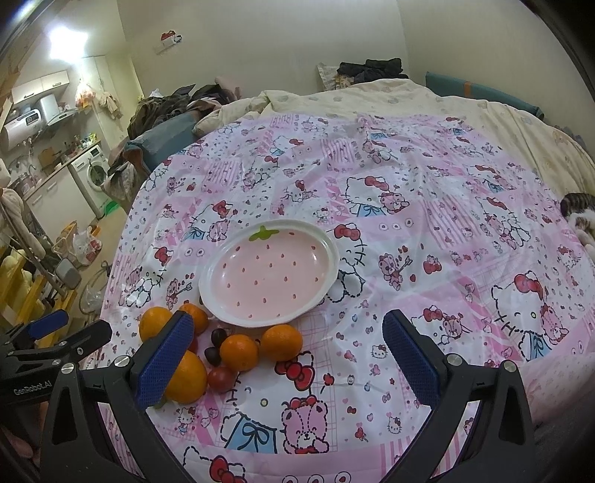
What is the Euclidean distance between the pink strawberry-print plate located at 212,275 and the bed located at 409,108?
106.8 centimetres.
From where this photo was taken, how far away is the pink strawberry-print plate located at 212,275?
33.4 centimetres.
How far does pixel 353,144 sit from pixel 312,402?
57.0 centimetres.
